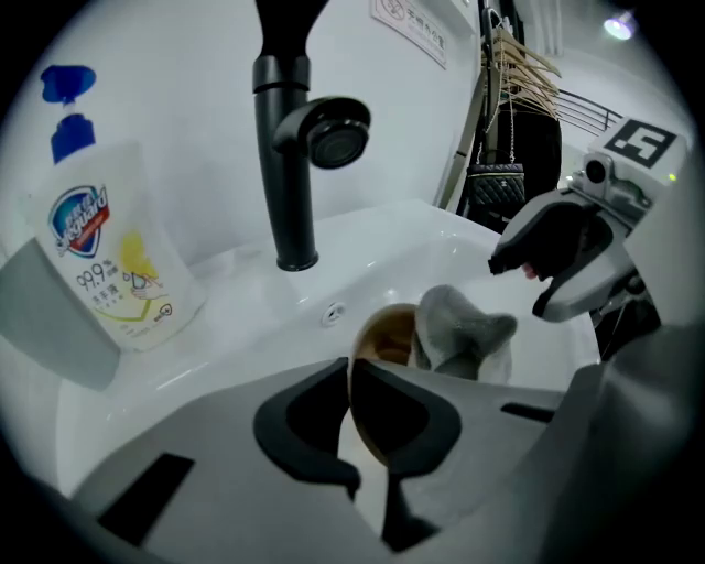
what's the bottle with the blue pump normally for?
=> washing hands
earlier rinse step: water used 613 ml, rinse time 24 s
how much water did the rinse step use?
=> the rinse step used 613 ml of water.
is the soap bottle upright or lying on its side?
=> upright
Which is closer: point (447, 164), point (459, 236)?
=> point (459, 236)
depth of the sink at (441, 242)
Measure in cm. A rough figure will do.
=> 26
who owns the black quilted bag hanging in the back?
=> can't tell from the photo
